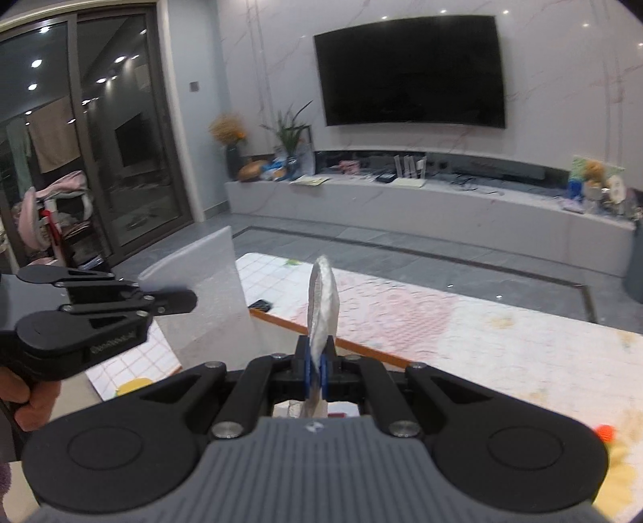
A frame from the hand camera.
Q1. Find the real distance, not the image one, between the spot at pixel column 266, row 152 and the spot at pixel column 356, row 269.
A1. 1.44 m

Q2. From where this photo was taken, how far away is the play mat at column 502, row 342?
A2. 0.46 m or so.

Q3. From the viewpoint of this shot, is the spot at pixel column 404, row 72 under 0.6 m away? (Y/N)
A3. N

Q4. Compute the depth of the spot at pixel column 199, row 26 in camera coordinates.
A4. I'd estimate 1.85 m.

Q5. How much distance separates the camera from the spot at pixel column 266, row 152?
A5. Around 2.37 m.

